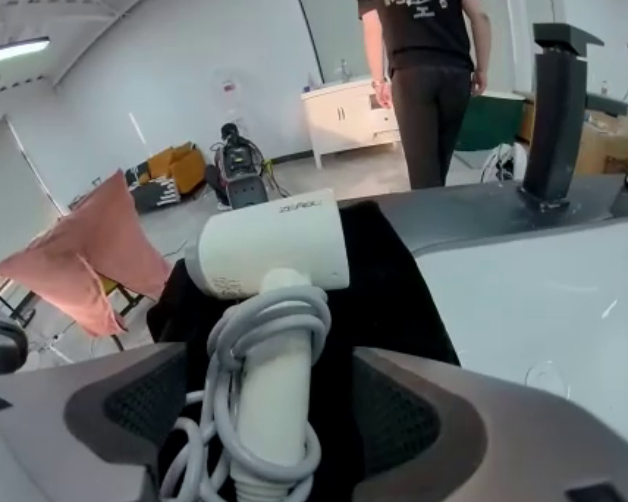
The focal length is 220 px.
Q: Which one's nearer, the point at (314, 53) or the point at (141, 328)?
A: The point at (141, 328).
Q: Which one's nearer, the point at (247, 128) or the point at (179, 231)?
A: The point at (179, 231).
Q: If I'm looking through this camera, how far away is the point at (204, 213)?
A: 2.12 m.
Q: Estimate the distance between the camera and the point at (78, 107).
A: 1.95 m.
